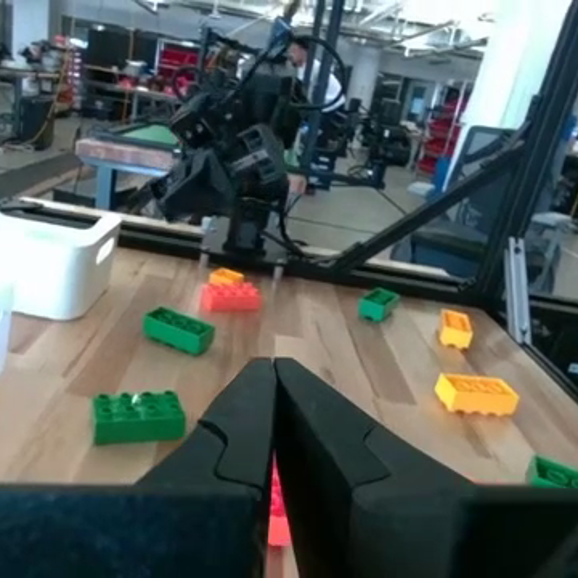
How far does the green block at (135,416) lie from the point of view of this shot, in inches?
The depth is 14.3 in.
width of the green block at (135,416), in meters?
Best guess: 0.033 m.
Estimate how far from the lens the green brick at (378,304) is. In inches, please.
25.4 in from the camera.
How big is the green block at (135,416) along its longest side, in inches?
Best guess, 2.5 in.
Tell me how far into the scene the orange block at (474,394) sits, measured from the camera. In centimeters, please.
I'd estimate 46.7 cm.
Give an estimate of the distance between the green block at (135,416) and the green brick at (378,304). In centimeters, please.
Roughly 38.2 cm.
